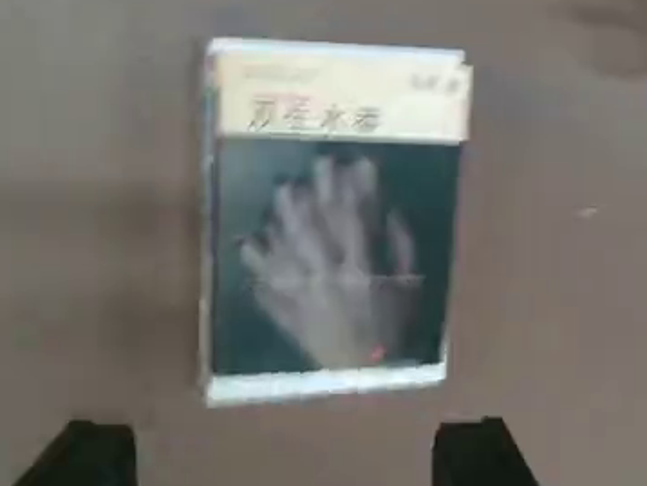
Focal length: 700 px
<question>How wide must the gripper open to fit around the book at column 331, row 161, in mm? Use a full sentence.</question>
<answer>The true width of the book at column 331, row 161 is 172 millimeters.</answer>
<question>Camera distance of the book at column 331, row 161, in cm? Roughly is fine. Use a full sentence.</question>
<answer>In camera coordinates, the book at column 331, row 161 has a depth of 46 centimeters.</answer>
